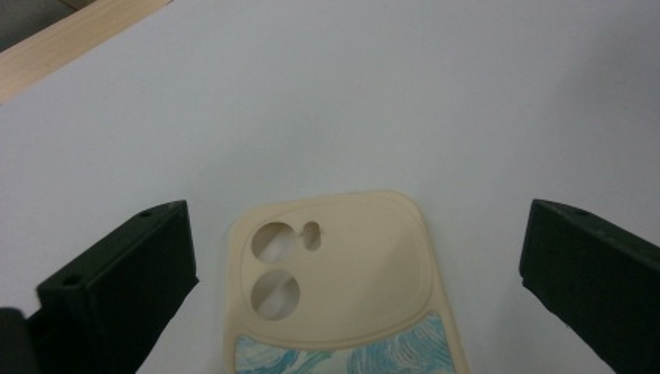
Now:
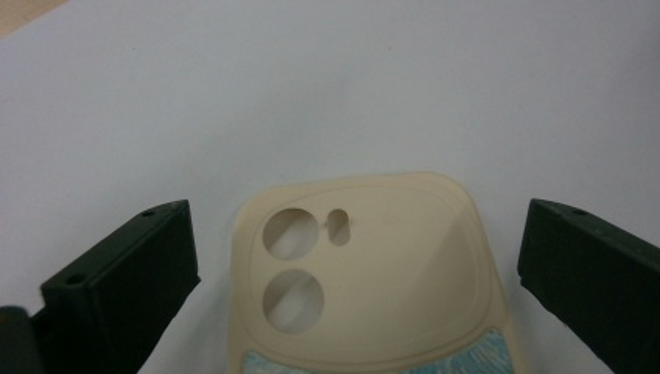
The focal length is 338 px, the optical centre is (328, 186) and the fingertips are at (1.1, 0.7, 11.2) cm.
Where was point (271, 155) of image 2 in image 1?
[259, 178]
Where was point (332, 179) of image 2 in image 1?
[308, 198]
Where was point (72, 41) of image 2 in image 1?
[91, 84]
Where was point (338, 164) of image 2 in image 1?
[315, 185]
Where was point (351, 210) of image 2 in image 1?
[322, 222]
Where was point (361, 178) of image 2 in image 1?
[332, 196]
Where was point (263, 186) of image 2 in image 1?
[253, 204]
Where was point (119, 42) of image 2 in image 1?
[131, 83]
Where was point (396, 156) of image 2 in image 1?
[362, 177]
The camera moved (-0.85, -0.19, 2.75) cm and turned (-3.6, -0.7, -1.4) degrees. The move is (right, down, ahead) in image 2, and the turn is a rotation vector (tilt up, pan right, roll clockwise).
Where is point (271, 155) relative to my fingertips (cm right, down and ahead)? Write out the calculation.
Match in image 1: (259, 178)
Lens distortion: small
With the camera's turn undone = (259, 178) rotated by (3.6, 0.7, 1.4) degrees = (264, 155)
Disparity in x = 264 - 271 = -7 px, too small to triangulate
Estimated depth ≈ 13.7 cm
Right of the camera = (x - centre x) × depth / focal length = (271 - 328) × 13.7 / 338 = -2.3 cm
Down from the camera = (y - centre y) × depth / focal length = (155 - 186) × 13.7 / 338 = -1.3 cm
Offset = (right, down, depth) - fingertips = (-2.3, -1.3, 13.7) - (1.1, 0.7, 11.2) = (-3.4, -2.0, 2.5) cm
Is that point where the fingertips would close? no
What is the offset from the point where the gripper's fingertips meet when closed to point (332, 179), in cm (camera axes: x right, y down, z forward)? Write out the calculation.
Match in image 1: (308, 198)
Lens distortion: small
With the camera's turn undone = (308, 198) rotated by (3.6, 0.7, 1.4) degrees = (312, 176)
Disparity in x = 312 - 332 = -20 px
Pixels from centre = 312 - 328 = -16 px
Depth = (focal length × move right - pixels from centre × move ahead) / disparity = (338 × (-0.85) - (-16) × 2.75) / (-20) = (-287.3 - (-44)) / (-20) = -243.3 / (-20) = 12.2 cm
Right of the camera = (x - centre x) × depth / focal length = (332 - 328) × 12.2 / 338 = 0.1 cm
Down from the camera = (y - centre y) × depth / focal length = (179 - 186) × 12.2 / 338 = -0.3 cm
Offset = (right, down, depth) - fingertips = (0.1, -0.3, 12.2) - (1.1, 0.7, 11.2) = (-1.0, -1.0, 1.0) cm
Is that point where the fingertips would close? maybe
